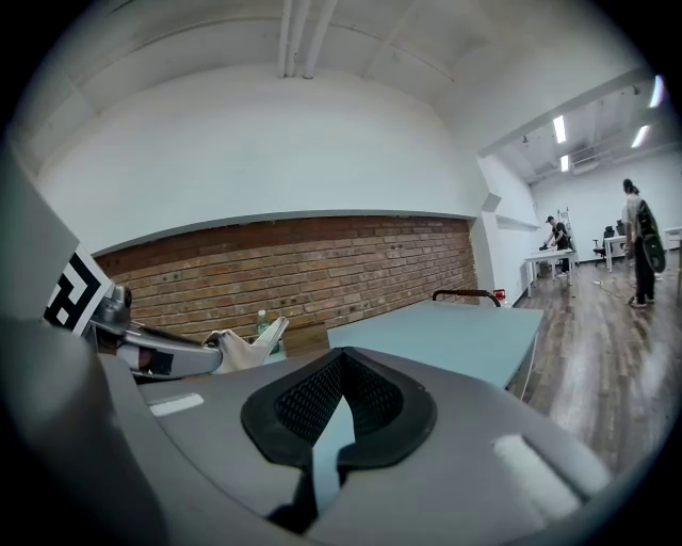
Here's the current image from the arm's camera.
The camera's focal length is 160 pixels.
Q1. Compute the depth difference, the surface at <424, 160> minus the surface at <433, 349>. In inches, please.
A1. 24.6 inches farther.

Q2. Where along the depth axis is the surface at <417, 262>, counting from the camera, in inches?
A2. It's roughly 44.9 inches from the lens.

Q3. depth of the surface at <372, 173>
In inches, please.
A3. The camera is 36.1 inches from the surface at <372, 173>.

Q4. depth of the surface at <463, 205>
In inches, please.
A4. It's 48.3 inches away.

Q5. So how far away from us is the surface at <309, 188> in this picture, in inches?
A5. Depth: 30.9 inches.

